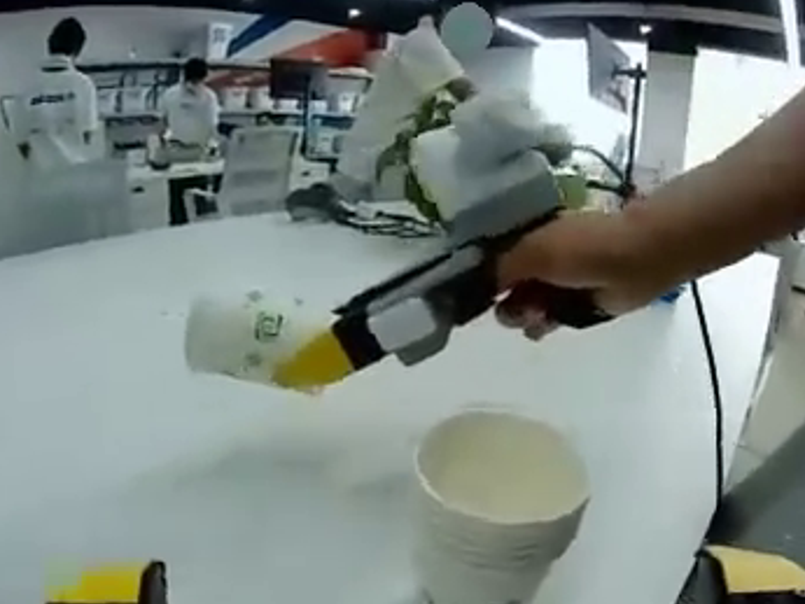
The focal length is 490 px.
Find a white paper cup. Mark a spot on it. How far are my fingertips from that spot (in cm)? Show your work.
Where the fingertips would meet: at (418, 524), depth ~ 12.4 cm
White paper cup: at (239, 334), depth ~ 27.8 cm
Forward = object depth - fingertip depth = 27.8 - 12.4 = 15.4 cm
Right of the fingertips ~ -10.9 cm
Down from the fingertips ~ -5.0 cm
Distance = sqrt(forward**2 + right**2 + down**2) = sqrt(15.4**2 + (-10.9)**2 + (-5.0)**2) = 19.5 cm
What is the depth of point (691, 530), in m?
0.29
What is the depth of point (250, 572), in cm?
24.5
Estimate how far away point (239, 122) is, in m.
4.92
